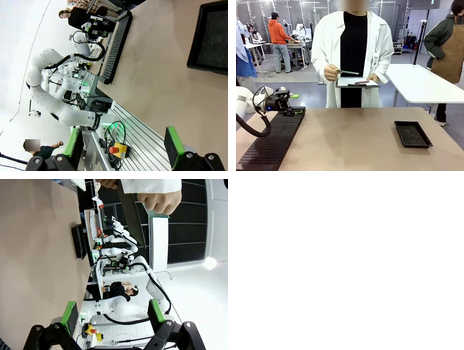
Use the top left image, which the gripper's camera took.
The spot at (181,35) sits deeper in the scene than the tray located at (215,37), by 14.4 centimetres.
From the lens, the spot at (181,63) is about 40.4 centimetres away.
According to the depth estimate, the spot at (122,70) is 79.8 centimetres from the camera.
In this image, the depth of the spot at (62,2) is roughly 448.3 centimetres.
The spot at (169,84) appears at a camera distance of 43.5 centimetres.
